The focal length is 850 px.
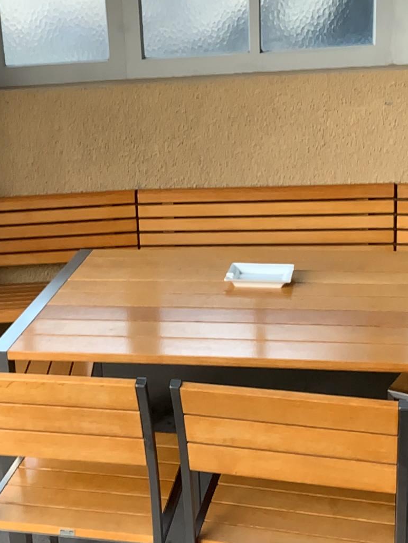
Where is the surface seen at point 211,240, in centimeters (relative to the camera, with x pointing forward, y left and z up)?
(361, -3, 13)

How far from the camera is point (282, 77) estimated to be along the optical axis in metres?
3.52

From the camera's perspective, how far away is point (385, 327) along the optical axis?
7.42 ft

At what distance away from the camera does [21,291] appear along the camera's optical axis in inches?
142

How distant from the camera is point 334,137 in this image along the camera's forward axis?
11.6 ft

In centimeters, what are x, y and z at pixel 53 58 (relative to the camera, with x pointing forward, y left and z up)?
(369, 67, 95)

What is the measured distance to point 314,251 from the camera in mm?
3099

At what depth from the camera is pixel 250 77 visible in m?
3.55

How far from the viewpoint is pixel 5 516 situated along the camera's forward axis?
6.55 feet

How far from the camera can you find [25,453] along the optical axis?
5.99 ft

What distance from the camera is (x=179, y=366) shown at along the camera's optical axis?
206cm

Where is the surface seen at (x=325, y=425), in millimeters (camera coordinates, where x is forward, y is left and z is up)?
(1647, -230, -293)

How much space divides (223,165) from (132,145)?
1.32 ft

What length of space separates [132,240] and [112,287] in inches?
41.0
